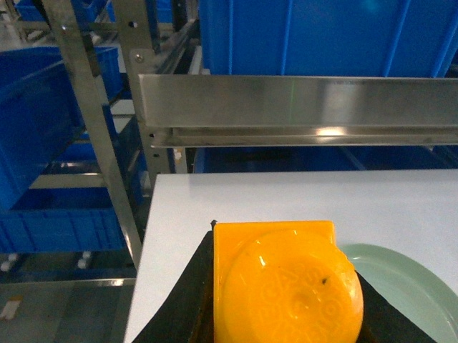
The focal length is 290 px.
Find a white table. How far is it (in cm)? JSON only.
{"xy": [300, 197], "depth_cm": 45.4}
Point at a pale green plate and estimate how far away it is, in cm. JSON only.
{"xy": [412, 285], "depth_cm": 33.2}
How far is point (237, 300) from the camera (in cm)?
6.3
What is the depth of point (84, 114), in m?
0.474
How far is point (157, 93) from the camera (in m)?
0.350
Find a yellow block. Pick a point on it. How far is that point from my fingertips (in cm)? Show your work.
Where the fingertips would meet: pixel (259, 243), depth ≈ 10.0 cm
Yellow block: pixel (286, 282), depth ≈ 6.3 cm
Ahead = object depth - fingertip depth = 6.3 - 10.0 = -3.7 cm
Right of the fingertips ≈ 0.3 cm
Down from the fingertips ≈ 0.0 cm
Straight-line distance = √(ahead² + right² + down²) = √((-3.7)² + 0.3² + 0.0²) = 3.7 cm
